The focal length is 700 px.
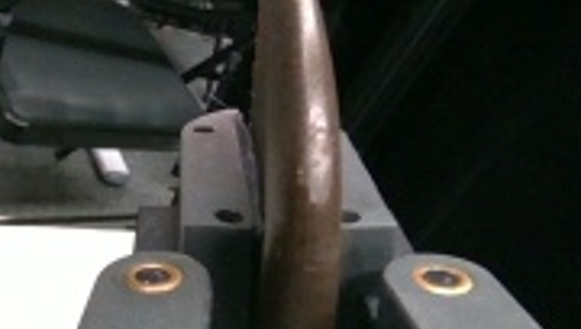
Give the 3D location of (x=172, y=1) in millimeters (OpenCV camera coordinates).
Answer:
(-165, -226, 965)

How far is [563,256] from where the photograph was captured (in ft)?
4.044

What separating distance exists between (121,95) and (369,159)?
630mm

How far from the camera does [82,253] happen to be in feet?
1.475

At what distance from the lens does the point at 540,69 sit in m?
1.282

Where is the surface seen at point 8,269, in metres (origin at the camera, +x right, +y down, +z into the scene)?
(-0.169, 0.063, 0.401)

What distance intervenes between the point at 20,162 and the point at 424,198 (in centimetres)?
86.3

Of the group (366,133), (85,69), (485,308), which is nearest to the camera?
(485,308)

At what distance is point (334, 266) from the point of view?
0.260ft

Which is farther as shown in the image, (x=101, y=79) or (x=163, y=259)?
(x=101, y=79)

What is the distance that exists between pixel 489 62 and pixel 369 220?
1.331m

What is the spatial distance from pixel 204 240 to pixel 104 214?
1.482m

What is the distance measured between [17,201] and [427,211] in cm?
83.1

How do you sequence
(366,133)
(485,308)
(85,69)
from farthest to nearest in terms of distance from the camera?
(366,133), (85,69), (485,308)

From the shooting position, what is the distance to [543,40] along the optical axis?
1.281 metres

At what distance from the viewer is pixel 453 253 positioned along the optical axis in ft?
4.534

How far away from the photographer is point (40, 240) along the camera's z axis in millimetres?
440

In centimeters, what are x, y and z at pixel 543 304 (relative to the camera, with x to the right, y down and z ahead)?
(42.9, 24.1, 125.0)

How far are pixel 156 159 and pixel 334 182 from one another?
1.736m

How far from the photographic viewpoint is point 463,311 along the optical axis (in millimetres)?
73

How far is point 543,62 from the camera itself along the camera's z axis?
1.279 m

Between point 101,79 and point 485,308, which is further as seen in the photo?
point 101,79

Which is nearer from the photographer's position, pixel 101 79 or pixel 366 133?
pixel 101 79
